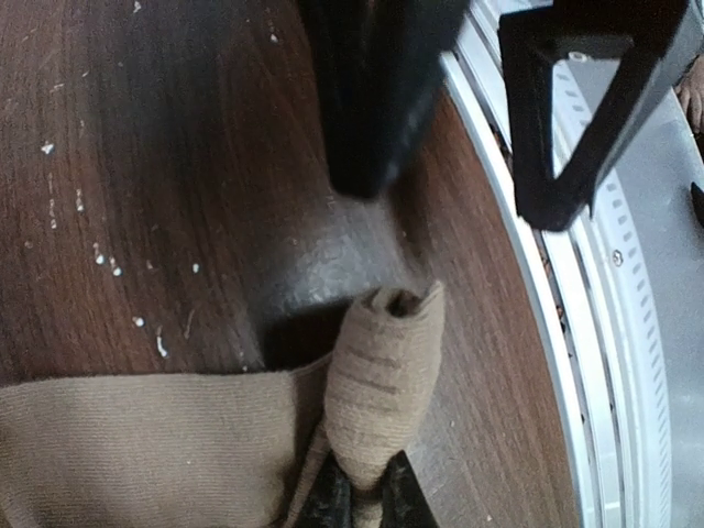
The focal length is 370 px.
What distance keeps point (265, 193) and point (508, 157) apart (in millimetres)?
114

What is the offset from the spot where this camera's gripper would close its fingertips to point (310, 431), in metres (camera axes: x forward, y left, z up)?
(0.003, 0.015, 0.010)

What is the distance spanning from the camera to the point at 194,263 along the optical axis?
0.309ft

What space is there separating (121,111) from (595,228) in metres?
0.224

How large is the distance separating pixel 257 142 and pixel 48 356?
0.289 feet

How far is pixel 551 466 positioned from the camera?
5.60 inches

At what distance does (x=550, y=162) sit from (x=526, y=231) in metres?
0.066

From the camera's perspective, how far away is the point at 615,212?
19.2 cm

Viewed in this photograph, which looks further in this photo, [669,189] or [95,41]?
[669,189]

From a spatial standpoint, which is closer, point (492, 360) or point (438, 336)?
point (438, 336)

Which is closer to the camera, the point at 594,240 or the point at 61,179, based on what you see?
the point at 61,179

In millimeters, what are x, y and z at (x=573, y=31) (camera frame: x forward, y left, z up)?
(80, -62, 71)

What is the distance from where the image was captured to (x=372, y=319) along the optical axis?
0.074 metres

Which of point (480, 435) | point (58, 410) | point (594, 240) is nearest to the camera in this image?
point (58, 410)

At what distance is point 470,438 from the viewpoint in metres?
0.124

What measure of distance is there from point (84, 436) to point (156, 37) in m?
0.125

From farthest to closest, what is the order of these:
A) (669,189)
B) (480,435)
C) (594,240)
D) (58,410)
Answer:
(669,189)
(594,240)
(480,435)
(58,410)

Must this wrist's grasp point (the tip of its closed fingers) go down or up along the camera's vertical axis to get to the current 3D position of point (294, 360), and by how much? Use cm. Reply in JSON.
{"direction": "up", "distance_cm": 2.9}

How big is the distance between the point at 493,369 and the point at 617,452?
12.9cm

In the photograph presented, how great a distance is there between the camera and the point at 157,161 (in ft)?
0.305

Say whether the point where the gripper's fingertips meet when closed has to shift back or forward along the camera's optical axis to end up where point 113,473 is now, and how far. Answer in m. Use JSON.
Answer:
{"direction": "back", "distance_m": 0.021}

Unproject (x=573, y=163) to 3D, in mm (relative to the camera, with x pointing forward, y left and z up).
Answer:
(83, -55, 29)

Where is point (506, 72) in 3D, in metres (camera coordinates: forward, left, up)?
(0.100, -0.046, 0.065)

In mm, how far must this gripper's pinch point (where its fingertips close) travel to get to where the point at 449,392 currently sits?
44

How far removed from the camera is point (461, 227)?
5.40 inches

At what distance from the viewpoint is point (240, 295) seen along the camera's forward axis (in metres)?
0.099

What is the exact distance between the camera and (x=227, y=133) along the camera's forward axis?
0.103 metres
